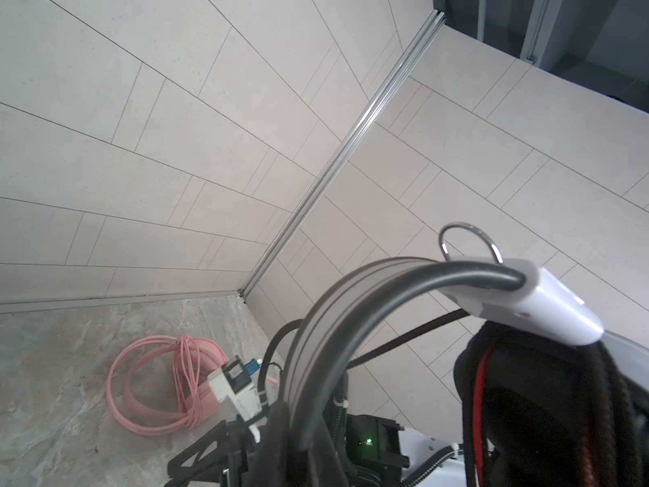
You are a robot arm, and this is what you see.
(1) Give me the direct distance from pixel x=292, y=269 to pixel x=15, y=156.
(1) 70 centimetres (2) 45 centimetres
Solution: 1
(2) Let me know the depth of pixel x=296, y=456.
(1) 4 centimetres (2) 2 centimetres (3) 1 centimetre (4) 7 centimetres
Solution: 4
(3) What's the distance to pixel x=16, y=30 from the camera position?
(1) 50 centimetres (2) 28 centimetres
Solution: 2
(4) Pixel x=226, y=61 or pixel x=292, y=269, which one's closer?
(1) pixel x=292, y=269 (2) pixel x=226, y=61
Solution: 2
